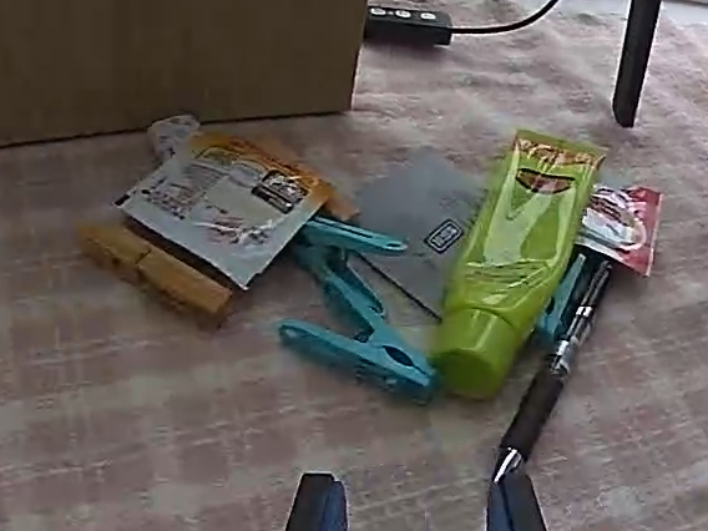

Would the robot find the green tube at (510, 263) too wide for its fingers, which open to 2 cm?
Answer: Yes.
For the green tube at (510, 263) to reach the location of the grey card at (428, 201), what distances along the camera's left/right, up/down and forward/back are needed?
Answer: 3.0 cm to the left, 2.8 cm up, 3.5 cm forward.
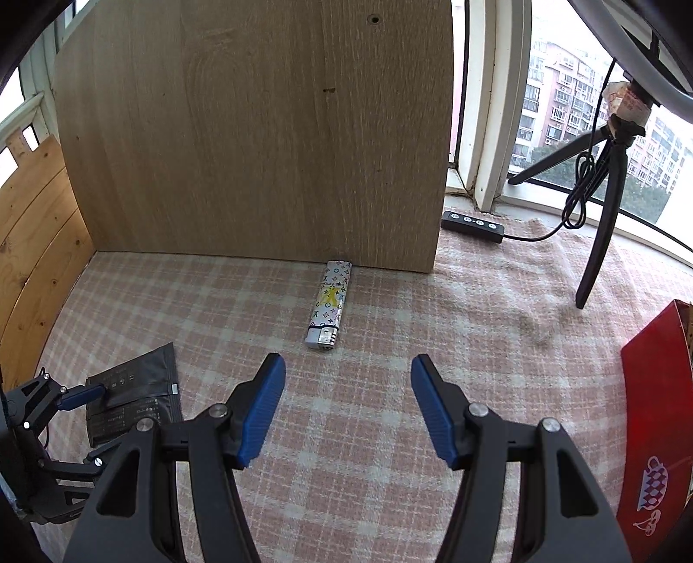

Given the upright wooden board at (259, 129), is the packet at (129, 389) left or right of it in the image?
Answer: Left.
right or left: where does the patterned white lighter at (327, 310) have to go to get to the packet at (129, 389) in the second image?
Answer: Left.
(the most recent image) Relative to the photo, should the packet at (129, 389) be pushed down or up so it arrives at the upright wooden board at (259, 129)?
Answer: Up.
